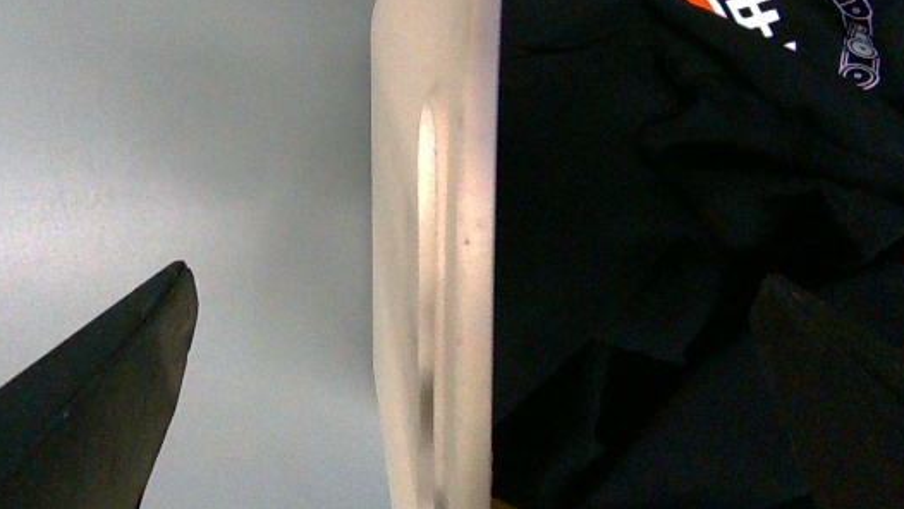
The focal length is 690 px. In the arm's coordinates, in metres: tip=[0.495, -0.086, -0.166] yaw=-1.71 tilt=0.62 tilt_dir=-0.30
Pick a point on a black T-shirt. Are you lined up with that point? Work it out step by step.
Black T-shirt: pixel (683, 207)
Where the gripper would land, going straight down: (369, 245)
Gap right in the image ≈ 0.129 m
Gap up in the image ≈ 0.019 m
Image right, in the arm's axes = (cos(yaw), sin(yaw)) = (cos(-1.71), sin(-1.71)) = (-0.139, -0.990)
Image up, in the arm's axes = (-sin(yaw), cos(yaw)) = (0.990, -0.139)
Move = gap right * image right + gap up * image up = 0.129 * (-0.139, -0.990) + 0.019 * (0.990, -0.139) = (0.001, -0.130) m
New position = tip + move = (0.495, -0.086) + (0.001, -0.130) = (0.496, -0.216) m
Length of the move = sqrt(0.001^2 + (-0.130)^2) = 0.130 m
Lined up (within 0.02 m)? 0.130 >= 0.02, so no
